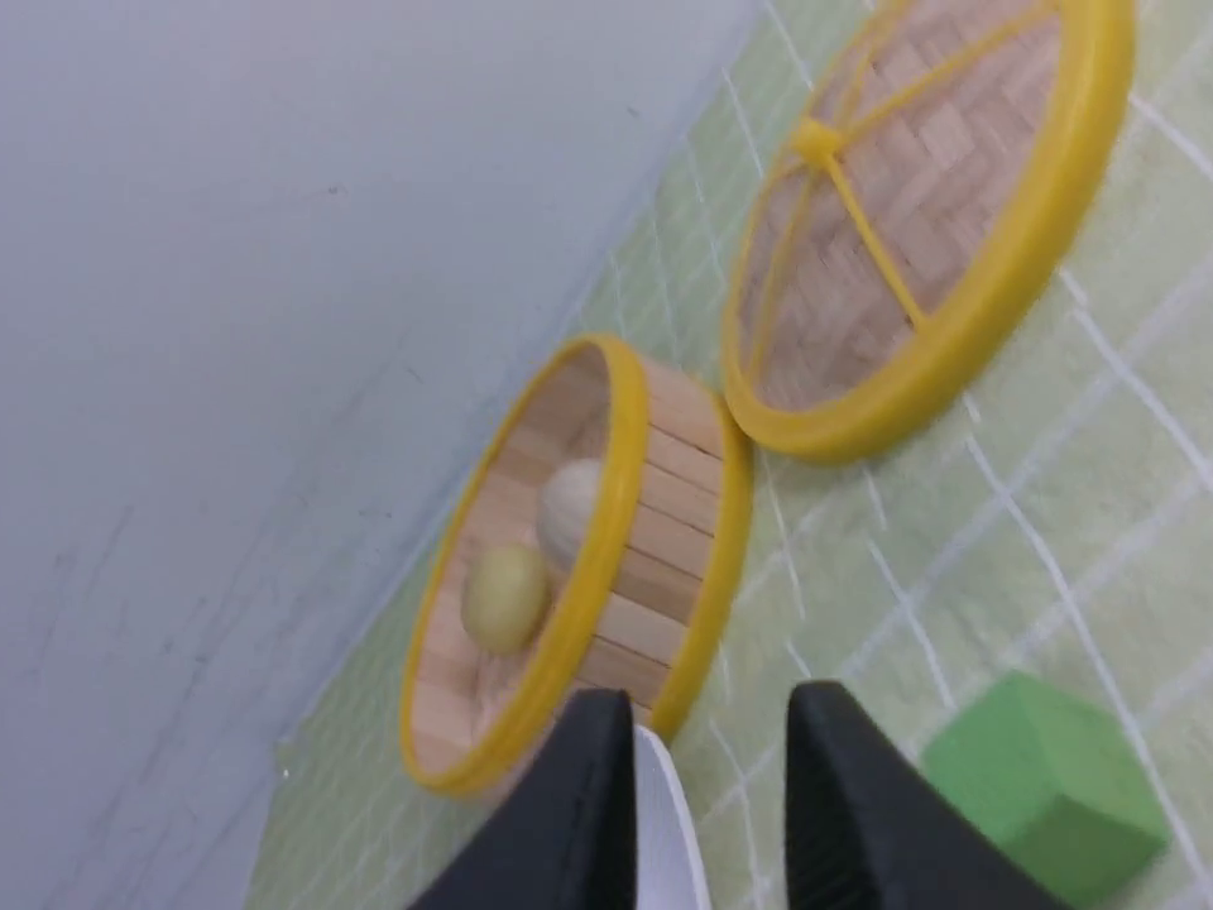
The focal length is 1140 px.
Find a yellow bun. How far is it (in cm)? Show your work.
Location: (508, 579)
Endpoints: (495, 653), (517, 544)
Apparent size = sqrt((517 - 495)**2 + (653 - 544)**2) = 111 px
True size ~ 5.4 cm
Depth = focal length * true size / apparent size = 1140 * 5.4 / 111 = 55.5 cm
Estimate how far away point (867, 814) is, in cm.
8.8
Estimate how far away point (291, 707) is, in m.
1.094
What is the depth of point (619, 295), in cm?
78.3
